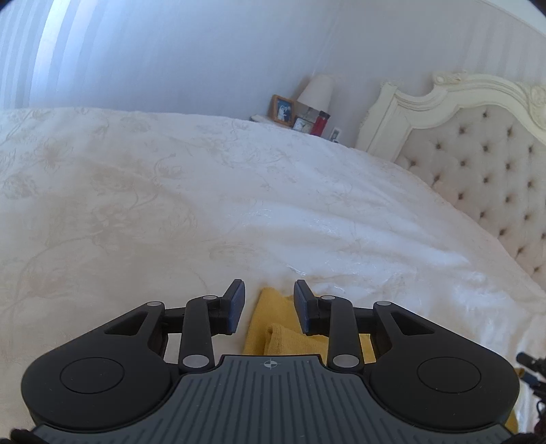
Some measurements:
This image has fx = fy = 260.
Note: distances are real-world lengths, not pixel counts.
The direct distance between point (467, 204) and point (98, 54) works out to 1849 mm.
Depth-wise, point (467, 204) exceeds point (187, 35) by 141 mm.
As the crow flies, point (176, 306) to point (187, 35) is 1220 mm.
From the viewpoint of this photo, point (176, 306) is 190 mm away.
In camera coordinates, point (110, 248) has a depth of 201 mm.
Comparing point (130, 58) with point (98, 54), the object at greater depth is point (130, 58).
